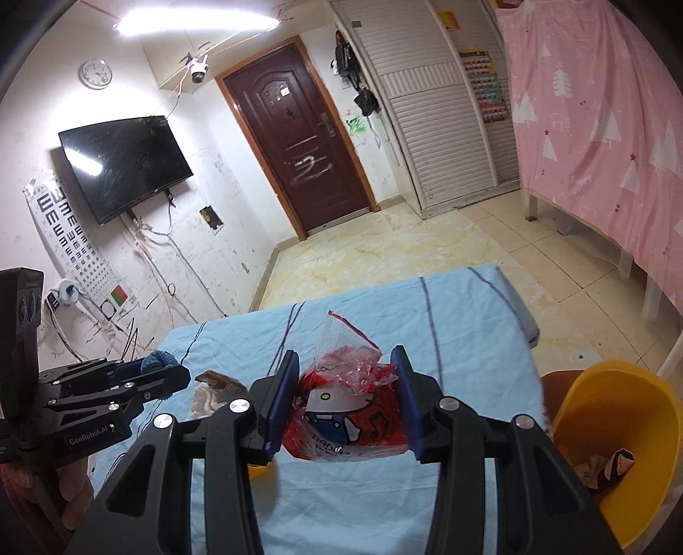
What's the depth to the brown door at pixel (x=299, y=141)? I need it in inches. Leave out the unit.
86.6
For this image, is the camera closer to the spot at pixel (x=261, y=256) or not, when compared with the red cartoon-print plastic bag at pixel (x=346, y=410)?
No
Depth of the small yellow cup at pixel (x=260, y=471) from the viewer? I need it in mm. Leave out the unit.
162
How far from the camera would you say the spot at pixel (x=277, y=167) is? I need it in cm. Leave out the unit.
233.4
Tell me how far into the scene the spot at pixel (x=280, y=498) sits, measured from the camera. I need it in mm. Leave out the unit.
145
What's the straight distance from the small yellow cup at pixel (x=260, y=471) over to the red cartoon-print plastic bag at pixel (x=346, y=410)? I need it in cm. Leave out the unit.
14.1
